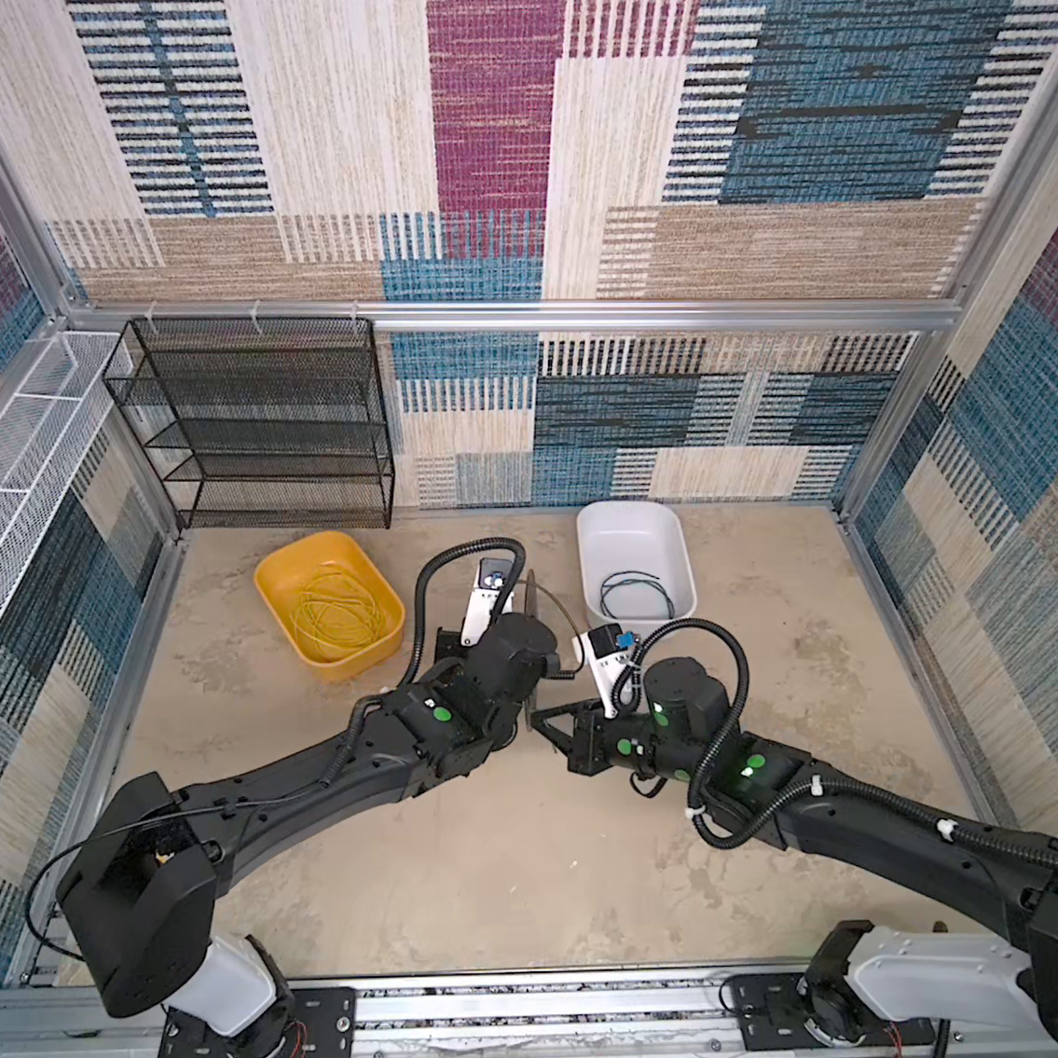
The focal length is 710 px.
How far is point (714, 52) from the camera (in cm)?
75.7
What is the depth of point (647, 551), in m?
1.174
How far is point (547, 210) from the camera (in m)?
0.890
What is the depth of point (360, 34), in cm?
73.4
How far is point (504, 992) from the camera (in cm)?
77.4
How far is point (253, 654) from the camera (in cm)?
104.3
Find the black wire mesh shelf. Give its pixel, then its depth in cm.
(246, 421), 112.6 cm
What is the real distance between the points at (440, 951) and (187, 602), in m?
0.650
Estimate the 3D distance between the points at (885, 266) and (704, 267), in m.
0.248
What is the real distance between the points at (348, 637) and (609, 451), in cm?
53.4
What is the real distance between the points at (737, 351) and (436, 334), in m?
0.454
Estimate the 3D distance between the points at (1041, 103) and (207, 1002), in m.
1.254
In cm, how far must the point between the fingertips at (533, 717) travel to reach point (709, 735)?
22.6
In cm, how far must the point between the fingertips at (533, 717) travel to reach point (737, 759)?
23.2
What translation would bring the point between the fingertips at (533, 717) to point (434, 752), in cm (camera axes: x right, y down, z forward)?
-9.4, -1.7, -23.2
